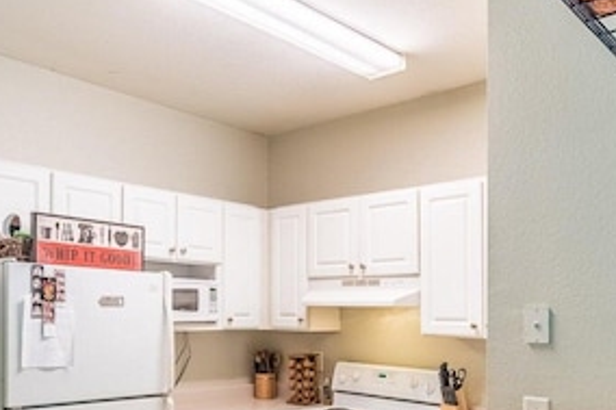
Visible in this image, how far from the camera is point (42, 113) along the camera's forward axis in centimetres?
319

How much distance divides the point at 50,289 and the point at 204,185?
169 centimetres

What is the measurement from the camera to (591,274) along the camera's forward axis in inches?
69.9

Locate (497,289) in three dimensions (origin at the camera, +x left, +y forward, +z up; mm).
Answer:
(-594, 1940, -275)

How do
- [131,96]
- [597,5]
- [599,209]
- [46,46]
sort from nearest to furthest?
[597,5] < [599,209] < [46,46] < [131,96]

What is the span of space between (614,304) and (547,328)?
0.19 meters

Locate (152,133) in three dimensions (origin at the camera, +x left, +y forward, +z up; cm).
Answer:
(93, 370, 40)

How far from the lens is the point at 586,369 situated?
5.70 ft

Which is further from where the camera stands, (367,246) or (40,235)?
(367,246)

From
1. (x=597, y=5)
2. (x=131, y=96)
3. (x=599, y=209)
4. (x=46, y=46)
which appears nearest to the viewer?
(x=597, y=5)

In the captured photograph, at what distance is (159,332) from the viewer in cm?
271

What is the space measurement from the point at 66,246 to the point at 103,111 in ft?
3.83

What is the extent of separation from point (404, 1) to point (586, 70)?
34.4 inches

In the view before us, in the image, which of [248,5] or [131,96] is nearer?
[248,5]

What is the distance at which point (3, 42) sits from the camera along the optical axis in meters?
2.91

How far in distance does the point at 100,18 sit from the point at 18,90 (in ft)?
2.45

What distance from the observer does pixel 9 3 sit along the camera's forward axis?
2550mm

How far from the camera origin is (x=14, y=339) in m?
2.23

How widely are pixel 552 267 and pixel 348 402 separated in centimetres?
204

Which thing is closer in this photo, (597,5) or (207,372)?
(597,5)

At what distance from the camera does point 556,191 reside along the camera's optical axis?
6.17ft

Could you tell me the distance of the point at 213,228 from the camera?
11.8ft

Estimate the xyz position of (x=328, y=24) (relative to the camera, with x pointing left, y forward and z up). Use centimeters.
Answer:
(-8, 267, 72)
